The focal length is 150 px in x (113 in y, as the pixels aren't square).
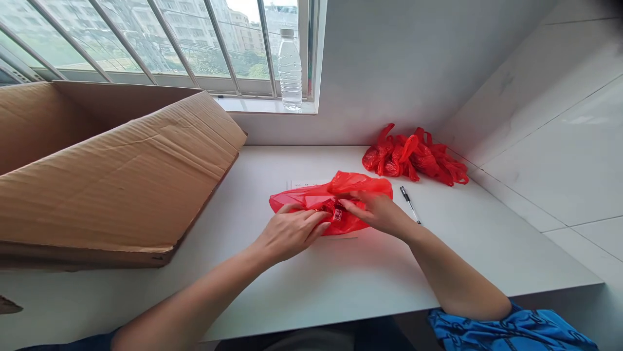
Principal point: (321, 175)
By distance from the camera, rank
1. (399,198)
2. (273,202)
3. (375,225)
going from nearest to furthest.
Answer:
(375,225), (273,202), (399,198)

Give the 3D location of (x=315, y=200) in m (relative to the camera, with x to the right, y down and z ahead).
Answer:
(-0.014, 0.084, 0.389)

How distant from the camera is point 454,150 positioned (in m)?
0.59

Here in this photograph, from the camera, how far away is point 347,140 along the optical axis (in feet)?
2.01

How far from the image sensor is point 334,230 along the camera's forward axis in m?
0.27

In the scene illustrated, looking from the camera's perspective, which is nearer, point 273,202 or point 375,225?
point 375,225

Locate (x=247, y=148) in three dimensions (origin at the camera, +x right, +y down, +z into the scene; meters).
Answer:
(-0.263, -0.127, 0.549)

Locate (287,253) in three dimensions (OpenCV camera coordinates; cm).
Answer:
(-4.9, 15.2, 22.6)

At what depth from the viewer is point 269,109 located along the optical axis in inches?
24.34

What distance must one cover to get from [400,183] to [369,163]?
13.0 cm

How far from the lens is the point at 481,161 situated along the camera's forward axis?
1.694 ft

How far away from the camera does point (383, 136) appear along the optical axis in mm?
573

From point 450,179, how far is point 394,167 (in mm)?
183

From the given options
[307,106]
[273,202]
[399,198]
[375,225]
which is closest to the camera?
[375,225]

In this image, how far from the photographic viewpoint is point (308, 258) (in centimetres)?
30.2

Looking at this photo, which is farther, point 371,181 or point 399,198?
point 399,198

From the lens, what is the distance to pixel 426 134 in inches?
22.58

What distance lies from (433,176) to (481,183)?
0.17 m

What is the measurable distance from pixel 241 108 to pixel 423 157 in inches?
27.77

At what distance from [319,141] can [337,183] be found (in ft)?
1.37

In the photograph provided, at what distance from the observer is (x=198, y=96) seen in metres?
0.32

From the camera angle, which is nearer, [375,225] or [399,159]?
[375,225]

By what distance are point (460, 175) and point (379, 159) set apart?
247 millimetres
